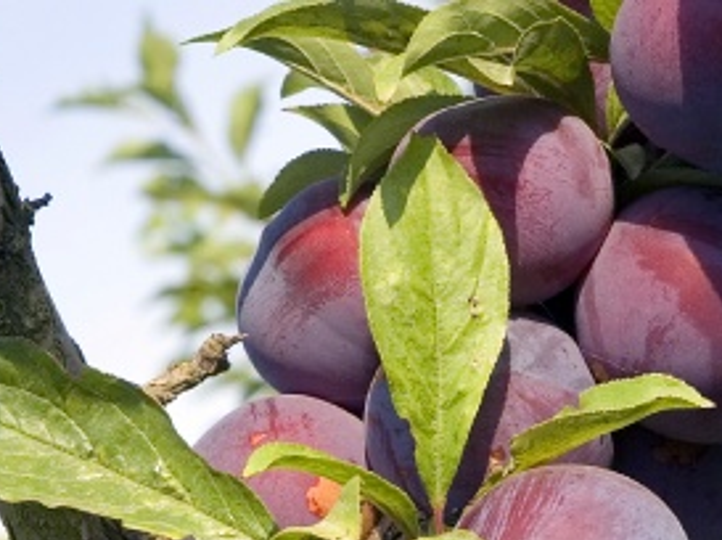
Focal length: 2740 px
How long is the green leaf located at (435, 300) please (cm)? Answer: Around 7.2 cm long.
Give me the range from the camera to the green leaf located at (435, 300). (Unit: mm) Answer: Looks like 525 mm.
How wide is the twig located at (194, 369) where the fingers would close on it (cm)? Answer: 0.5 cm or so.
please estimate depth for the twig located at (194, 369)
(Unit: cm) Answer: The twig located at (194, 369) sits about 55.0 cm away.
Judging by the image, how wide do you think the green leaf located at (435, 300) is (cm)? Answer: 2.7 cm or so.
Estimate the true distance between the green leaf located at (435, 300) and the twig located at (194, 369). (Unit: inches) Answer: ~2.3 in
